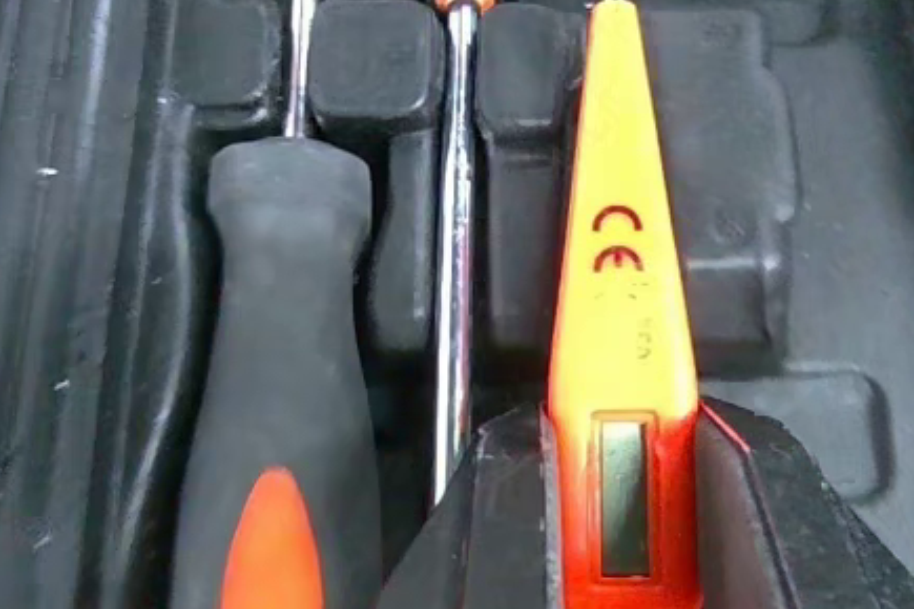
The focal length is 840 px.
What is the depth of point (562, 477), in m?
0.09
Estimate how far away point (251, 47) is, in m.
0.11
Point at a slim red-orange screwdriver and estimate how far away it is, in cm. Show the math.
Pixel: (606, 299)
Edge pixels: (548, 375), (695, 372)
Span in pixels = √((695 - 548)² + (375 - 372)²) = 147 px
Physical span ≈ 1.6 cm
Distance from the camera = focal length · physical span / span in pixels = 840 · 1.6 / 147 = 9.1 cm
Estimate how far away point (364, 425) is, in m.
0.10
